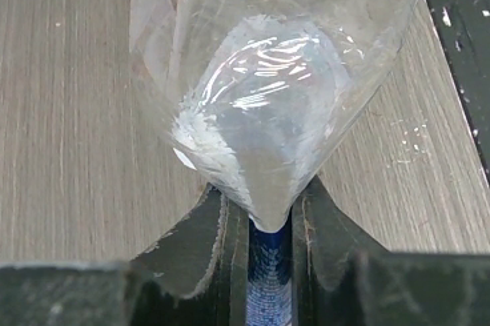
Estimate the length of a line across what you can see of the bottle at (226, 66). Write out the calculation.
True size: about 5.1 cm
Opposite edges: (133, 55), (379, 85)
Apparent size = sqrt((379 - 133)^2 + (85 - 55)^2) = 248 px
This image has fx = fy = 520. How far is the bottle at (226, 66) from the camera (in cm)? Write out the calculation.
Depth = focal length * true size / apparent size = 520 * 5.1 / 248 = 10.7 cm
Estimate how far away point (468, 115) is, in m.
0.346
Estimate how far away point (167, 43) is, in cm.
10.1
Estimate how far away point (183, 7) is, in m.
0.099
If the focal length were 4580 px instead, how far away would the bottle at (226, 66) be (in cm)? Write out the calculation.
Depth = focal length * true size / apparent size = 4580 * 5.1 / 248 = 94.2 cm
